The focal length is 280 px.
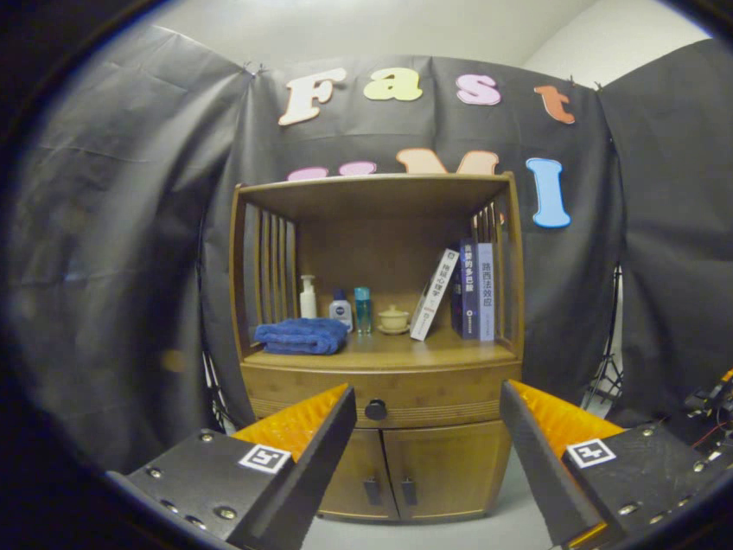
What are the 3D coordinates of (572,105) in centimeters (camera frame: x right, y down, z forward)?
(88.1, -94.0, 81.3)

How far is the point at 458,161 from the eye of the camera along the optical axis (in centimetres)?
86.9

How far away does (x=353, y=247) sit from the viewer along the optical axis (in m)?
0.861

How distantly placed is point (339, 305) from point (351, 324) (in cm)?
7.0

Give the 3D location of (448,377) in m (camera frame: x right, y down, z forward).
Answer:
(0.137, 0.210, 0.457)

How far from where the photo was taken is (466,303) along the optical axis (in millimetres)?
628

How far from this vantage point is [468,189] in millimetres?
548

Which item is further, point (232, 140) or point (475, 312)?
point (232, 140)

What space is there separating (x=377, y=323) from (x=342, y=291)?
0.155 meters

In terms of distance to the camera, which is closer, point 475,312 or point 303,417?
point 303,417

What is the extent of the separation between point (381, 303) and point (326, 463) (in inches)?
30.21

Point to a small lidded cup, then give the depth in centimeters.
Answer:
(393, 318), 73.0 centimeters

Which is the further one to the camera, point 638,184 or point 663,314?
point 638,184

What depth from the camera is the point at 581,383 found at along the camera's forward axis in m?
0.872

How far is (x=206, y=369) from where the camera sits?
91.0 centimetres

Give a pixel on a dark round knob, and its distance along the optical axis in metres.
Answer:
(375, 408), 0.432 metres

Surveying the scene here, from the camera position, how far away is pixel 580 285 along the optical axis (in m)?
0.813

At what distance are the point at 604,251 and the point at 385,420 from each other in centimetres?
104.2

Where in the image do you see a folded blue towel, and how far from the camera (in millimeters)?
(301, 335), 563 millimeters

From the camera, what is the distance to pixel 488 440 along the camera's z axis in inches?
17.97

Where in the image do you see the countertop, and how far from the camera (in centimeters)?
[423,354], 54.3 centimeters
